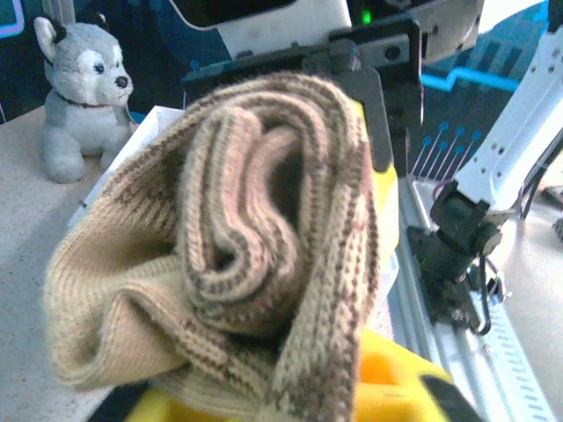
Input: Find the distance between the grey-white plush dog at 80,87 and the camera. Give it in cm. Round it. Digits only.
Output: 46
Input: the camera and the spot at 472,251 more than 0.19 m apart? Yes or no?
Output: yes
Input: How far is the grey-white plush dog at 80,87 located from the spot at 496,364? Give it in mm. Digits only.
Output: 646
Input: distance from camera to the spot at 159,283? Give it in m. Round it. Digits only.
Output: 0.06
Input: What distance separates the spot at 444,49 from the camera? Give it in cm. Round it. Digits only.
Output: 20
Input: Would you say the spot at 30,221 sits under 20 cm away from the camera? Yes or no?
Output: no
